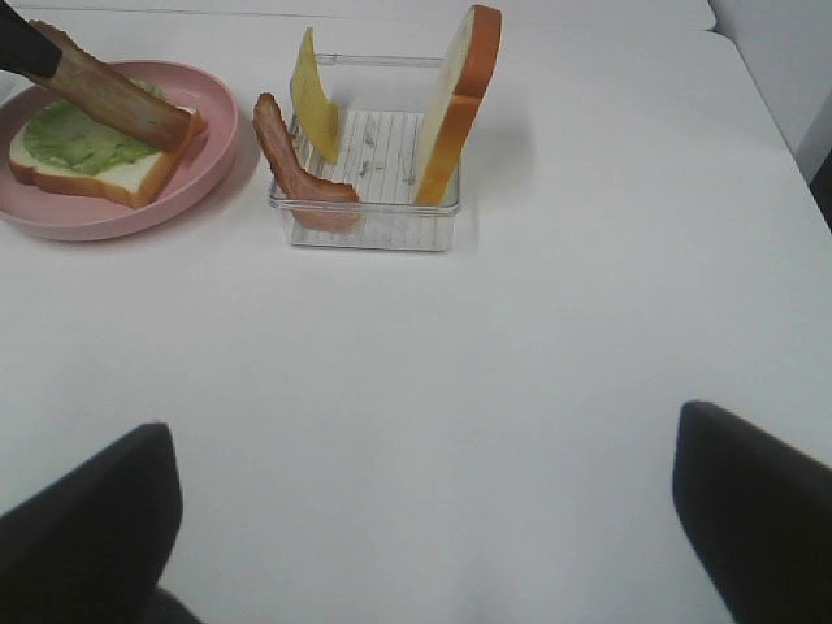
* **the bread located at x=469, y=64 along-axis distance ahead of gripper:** 33.8 centimetres
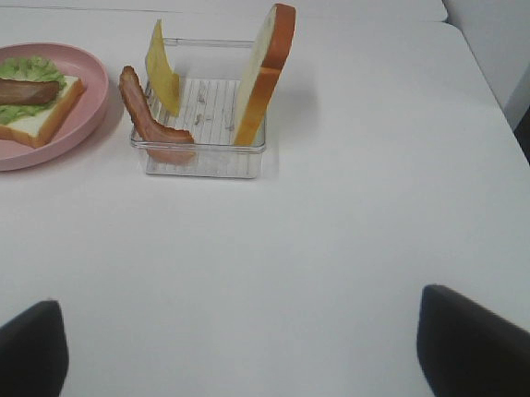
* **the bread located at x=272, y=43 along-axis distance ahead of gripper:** 33.8 centimetres
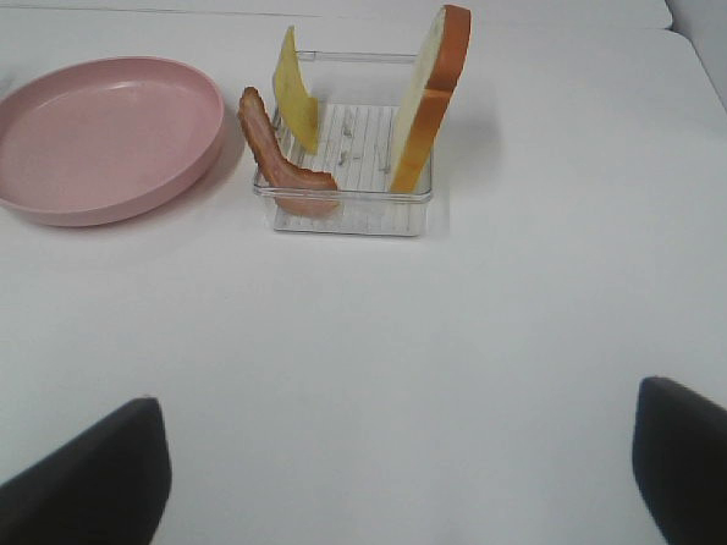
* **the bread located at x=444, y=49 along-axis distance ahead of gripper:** 34.1 centimetres
